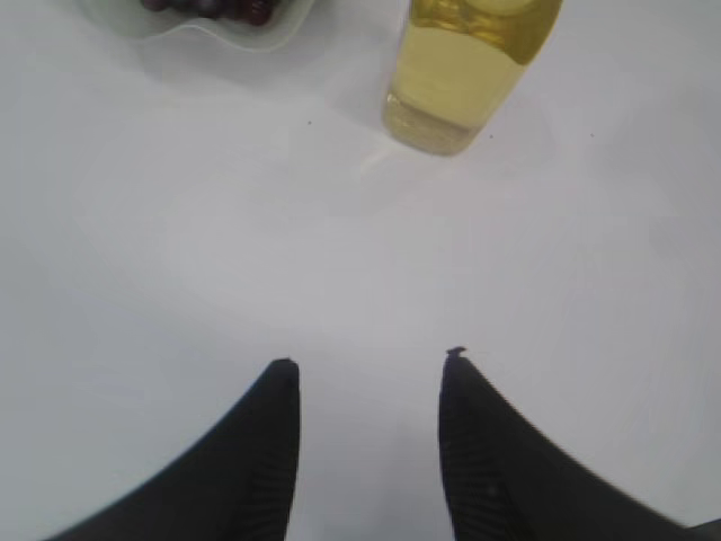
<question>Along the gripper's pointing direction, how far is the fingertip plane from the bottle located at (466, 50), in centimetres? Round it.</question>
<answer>15 cm</answer>
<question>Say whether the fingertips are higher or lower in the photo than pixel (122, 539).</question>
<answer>Higher</answer>
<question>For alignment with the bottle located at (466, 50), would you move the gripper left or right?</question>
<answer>Right</answer>
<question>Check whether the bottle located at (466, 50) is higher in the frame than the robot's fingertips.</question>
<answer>Yes</answer>
